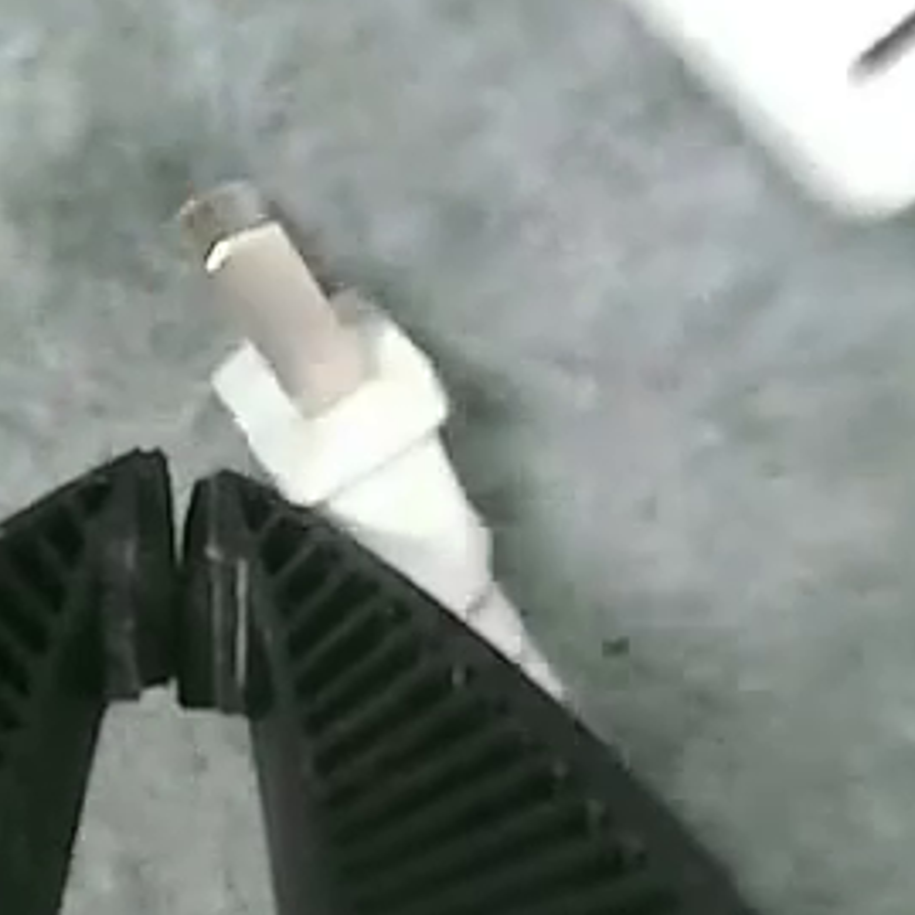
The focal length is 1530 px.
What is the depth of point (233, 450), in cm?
14.2
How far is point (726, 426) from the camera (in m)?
0.128
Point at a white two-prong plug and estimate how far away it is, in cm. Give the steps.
Position in the image: (335, 399)
Endpoints: (313, 509), (440, 382)
Apparent size = √((440 - 313)² + (509 - 382)²) = 180 px
Physical size ≈ 1.4 cm
Distance = focal length · physical size / apparent size = 1530 · 1.4 / 180 = 11.9 cm
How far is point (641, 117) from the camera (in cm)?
12.0
